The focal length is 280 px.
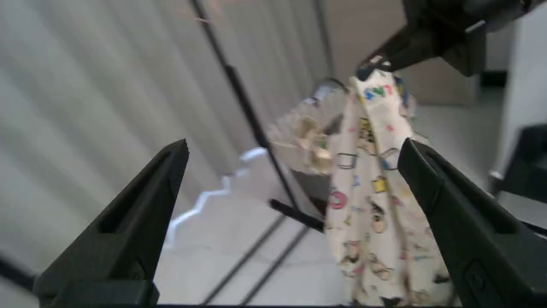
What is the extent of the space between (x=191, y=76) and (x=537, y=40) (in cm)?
129.6

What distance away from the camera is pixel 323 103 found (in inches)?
45.02

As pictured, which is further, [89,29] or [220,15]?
[220,15]

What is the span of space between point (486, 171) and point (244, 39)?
1.359m

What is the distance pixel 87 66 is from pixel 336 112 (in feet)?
3.436

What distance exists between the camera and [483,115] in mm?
1372

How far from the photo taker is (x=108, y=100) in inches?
47.45

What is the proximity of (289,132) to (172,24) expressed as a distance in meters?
0.776

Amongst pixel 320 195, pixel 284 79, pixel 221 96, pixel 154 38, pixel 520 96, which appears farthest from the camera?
pixel 284 79

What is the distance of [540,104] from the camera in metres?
0.736

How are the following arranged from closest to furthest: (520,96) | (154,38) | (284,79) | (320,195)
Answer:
(520,96), (320,195), (154,38), (284,79)

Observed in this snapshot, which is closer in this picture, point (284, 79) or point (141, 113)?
point (141, 113)

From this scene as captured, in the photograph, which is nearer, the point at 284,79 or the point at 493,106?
the point at 493,106

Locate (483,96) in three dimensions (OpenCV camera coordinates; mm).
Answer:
(1139, -331, 1471)

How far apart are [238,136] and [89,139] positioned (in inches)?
30.98

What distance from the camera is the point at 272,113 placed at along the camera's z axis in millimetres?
1879

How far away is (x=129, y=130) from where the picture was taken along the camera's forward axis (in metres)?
1.293

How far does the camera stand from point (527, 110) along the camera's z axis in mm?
765

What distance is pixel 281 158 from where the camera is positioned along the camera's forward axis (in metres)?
1.063

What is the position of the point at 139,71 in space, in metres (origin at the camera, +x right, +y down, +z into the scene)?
(-0.600, -0.395, 1.261)

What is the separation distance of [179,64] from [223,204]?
0.783m

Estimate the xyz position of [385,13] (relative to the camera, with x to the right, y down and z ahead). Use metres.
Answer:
(0.620, -0.781, 1.481)

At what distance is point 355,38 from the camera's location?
66.23 inches
